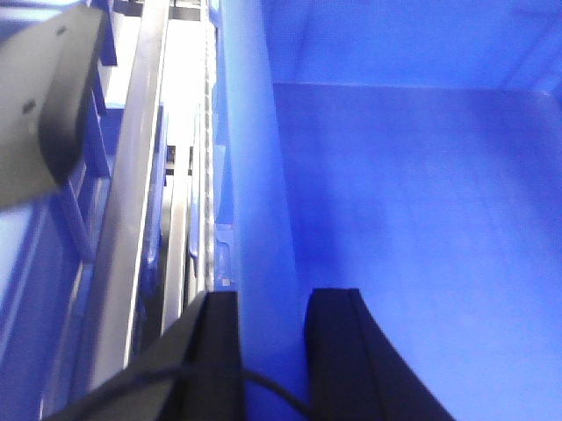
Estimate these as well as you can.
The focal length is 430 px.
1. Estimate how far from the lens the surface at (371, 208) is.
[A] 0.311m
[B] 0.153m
[A] 0.311m
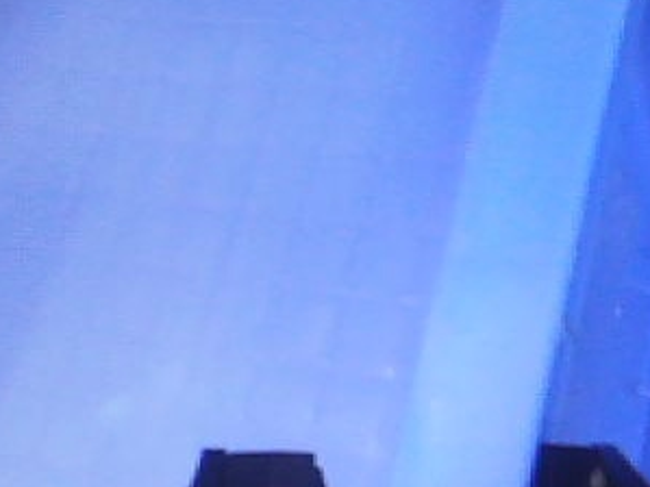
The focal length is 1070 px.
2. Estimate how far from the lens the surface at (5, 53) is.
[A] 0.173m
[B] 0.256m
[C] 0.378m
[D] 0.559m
[C] 0.378m
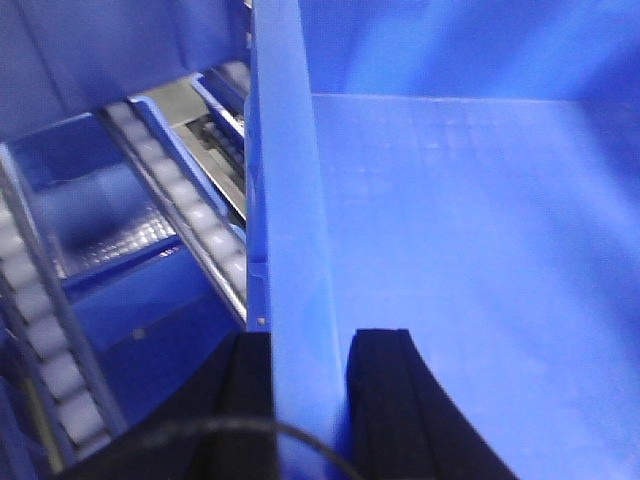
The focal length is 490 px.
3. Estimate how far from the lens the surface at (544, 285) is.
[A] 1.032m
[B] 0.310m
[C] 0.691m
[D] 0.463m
[B] 0.310m
